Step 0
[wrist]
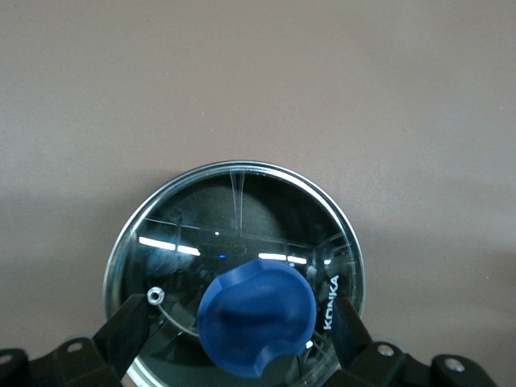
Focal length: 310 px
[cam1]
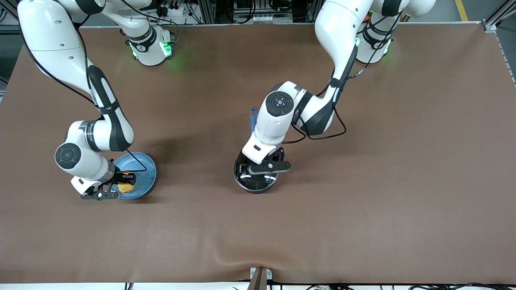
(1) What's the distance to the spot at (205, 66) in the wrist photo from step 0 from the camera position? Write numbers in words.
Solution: twenty-eight centimetres
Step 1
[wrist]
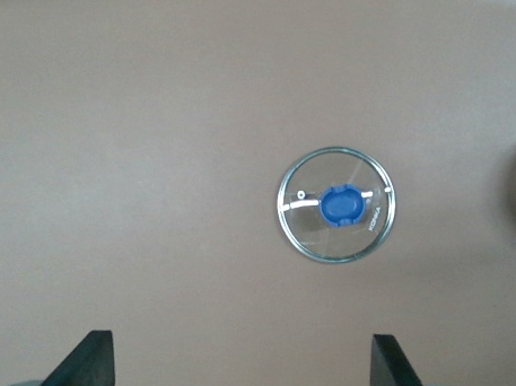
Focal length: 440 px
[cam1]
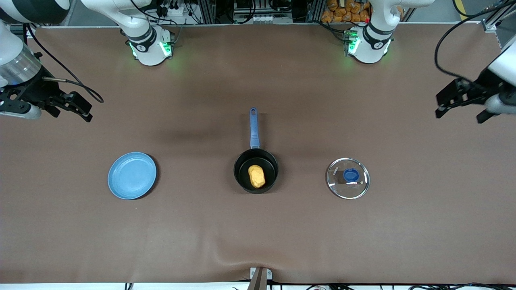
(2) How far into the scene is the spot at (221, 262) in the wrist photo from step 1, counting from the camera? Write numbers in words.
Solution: sixty-five centimetres
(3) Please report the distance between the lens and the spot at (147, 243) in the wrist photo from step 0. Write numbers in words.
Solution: twenty-one centimetres
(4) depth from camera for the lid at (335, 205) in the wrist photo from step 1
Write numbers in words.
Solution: sixty centimetres
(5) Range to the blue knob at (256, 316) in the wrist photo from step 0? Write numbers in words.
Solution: fifteen centimetres
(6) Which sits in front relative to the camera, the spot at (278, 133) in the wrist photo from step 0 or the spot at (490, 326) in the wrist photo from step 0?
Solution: the spot at (278, 133) in the wrist photo from step 0
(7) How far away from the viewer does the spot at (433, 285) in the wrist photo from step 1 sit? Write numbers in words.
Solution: sixty-four centimetres
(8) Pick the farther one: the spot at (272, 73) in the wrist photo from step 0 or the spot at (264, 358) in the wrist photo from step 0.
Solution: the spot at (272, 73) in the wrist photo from step 0
